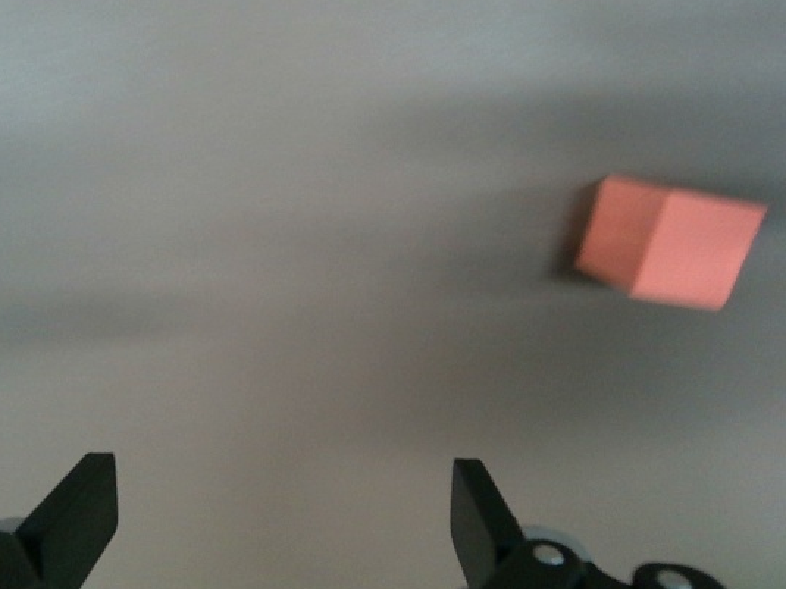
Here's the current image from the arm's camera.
What lateral offset do the fingertips have to make up to be aligned with the orange block?
(A) right 198 millimeters
(B) left 198 millimeters
Answer: A
In the wrist-mounted camera's picture, how far above or below the tool's aim does the orange block appear?
(A) down 65 millimeters
(B) up 65 millimeters
Answer: B
Would the orange block remain out ahead of the end effector after it moves 60 millimeters forward?
(A) No
(B) Yes
Answer: B
